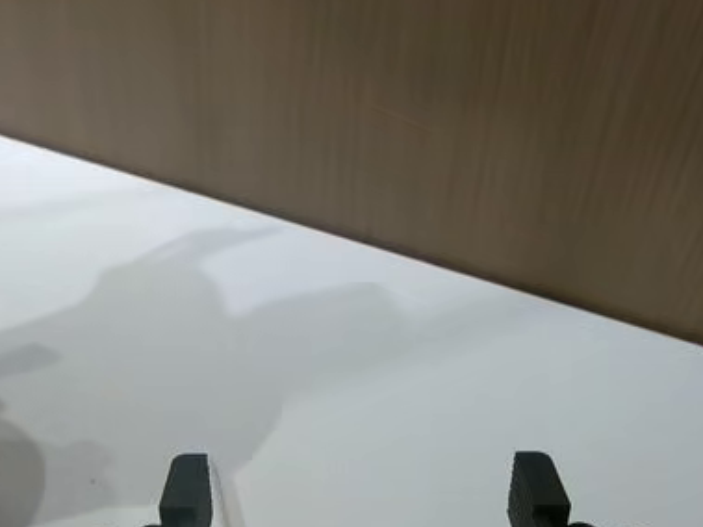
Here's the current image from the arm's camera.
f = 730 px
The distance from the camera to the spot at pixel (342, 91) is 415mm.
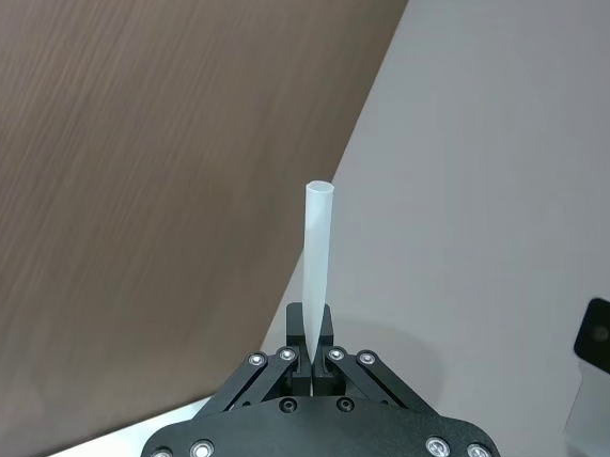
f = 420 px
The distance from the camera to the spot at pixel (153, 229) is 451mm.
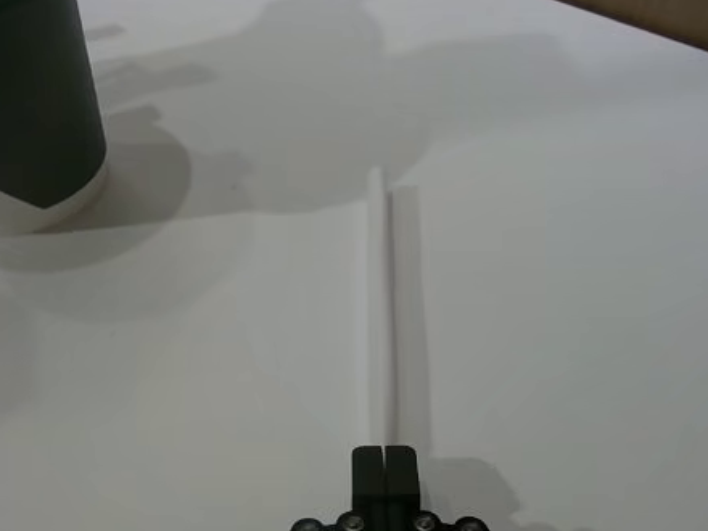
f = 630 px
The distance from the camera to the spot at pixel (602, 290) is 226mm.
